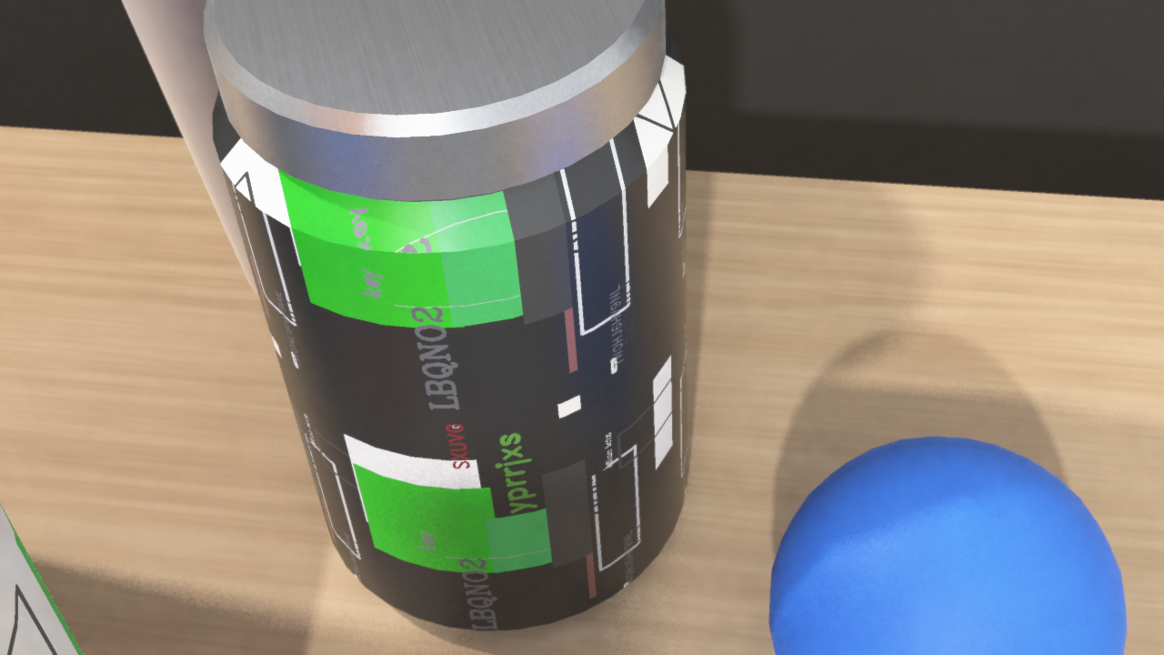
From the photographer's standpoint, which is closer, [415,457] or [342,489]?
[415,457]

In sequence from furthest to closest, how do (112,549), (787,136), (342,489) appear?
(787,136) > (112,549) > (342,489)

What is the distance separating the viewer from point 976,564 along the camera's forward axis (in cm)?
22.1

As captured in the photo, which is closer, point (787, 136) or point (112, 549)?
point (112, 549)

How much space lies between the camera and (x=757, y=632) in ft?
0.914

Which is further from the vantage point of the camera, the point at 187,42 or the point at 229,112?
the point at 187,42

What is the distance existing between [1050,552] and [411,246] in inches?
4.12

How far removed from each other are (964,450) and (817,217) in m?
0.126

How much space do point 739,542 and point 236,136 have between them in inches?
5.08

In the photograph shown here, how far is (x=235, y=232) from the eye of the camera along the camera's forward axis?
1.074ft

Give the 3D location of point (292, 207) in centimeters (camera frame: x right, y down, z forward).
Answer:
(-4.1, -1.7, 21.1)

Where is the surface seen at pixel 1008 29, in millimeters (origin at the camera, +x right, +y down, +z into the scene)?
(145, -101, 513)

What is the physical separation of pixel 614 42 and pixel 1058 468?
149mm

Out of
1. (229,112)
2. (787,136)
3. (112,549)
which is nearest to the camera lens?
(229,112)

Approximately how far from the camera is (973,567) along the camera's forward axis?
22.1 cm

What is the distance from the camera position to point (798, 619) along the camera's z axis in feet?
0.770

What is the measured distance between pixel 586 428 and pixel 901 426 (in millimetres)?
95

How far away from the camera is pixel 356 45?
206mm

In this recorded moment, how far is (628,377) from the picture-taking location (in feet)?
0.790

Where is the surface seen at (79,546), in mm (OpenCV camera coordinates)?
(-100, 44, 301)

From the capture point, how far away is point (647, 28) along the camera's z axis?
0.683 feet

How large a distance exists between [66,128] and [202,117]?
13.84 inches

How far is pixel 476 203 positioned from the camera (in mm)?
206
